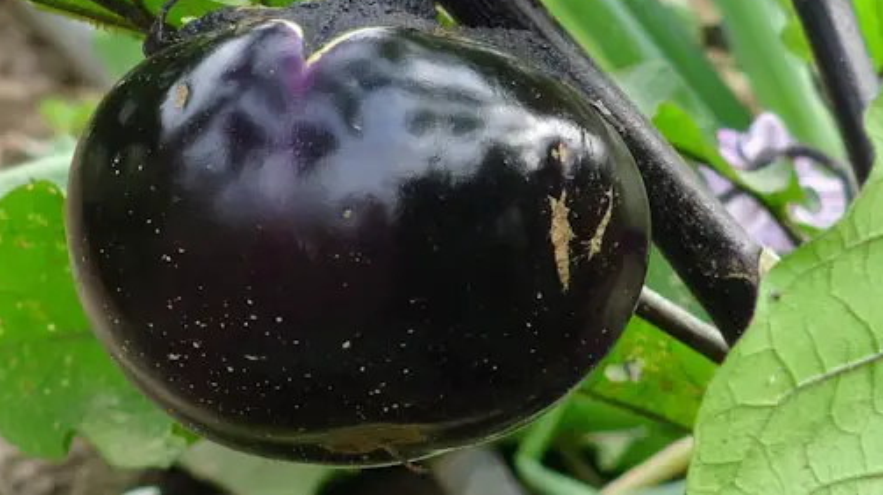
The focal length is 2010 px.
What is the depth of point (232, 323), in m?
0.314
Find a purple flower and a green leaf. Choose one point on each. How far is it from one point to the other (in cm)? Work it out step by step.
Purple flower: pixel (806, 174), depth ≈ 55.5 cm
Green leaf: pixel (35, 339), depth ≈ 51.2 cm
Difference across the image ≈ 21.0 cm
Depth difference = 55.5 − 51.2 = 4.3 cm
Total distance = √(difference across the image² + depth difference²) = √(21.0² + 4.3²) = 21.4 cm
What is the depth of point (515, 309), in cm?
31.7
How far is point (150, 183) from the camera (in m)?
0.318
